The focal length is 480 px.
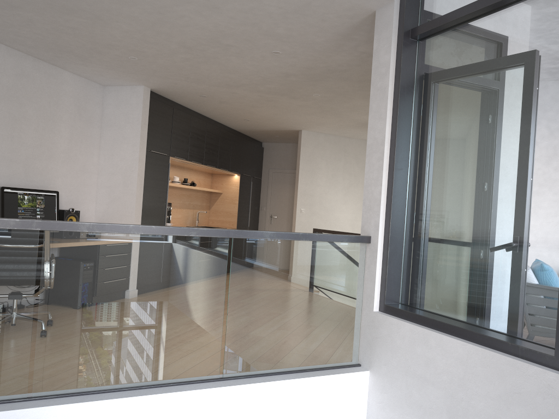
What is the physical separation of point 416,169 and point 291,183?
710 cm

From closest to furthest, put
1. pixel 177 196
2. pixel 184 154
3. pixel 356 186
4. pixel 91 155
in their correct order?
pixel 91 155, pixel 184 154, pixel 177 196, pixel 356 186

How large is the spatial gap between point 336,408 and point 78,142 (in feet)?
14.8

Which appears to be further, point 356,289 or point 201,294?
point 356,289

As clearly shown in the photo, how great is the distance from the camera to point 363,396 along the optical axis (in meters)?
3.23

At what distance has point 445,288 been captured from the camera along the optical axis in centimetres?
293

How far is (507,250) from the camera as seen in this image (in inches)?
101

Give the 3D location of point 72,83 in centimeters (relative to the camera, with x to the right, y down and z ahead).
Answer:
(-247, -150, 578)

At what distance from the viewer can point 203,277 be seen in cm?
280

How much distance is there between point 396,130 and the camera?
3226mm

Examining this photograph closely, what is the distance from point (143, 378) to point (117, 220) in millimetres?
3850

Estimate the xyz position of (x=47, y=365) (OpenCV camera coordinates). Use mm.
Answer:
(-1172, 786, 2442)

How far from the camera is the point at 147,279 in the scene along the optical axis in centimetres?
266

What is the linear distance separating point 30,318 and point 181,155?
493 cm

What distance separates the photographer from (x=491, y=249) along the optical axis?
2659mm

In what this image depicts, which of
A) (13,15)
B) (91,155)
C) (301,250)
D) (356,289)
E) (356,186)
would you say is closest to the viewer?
(301,250)

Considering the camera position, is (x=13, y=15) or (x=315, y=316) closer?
(x=315, y=316)

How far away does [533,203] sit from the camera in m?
2.45

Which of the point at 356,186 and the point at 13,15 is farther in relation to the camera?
the point at 356,186

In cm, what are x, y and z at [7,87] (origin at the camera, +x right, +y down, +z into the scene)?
(-276, -124, 491)

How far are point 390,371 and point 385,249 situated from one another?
0.78m

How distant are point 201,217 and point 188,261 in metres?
6.48

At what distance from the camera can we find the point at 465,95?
289 cm
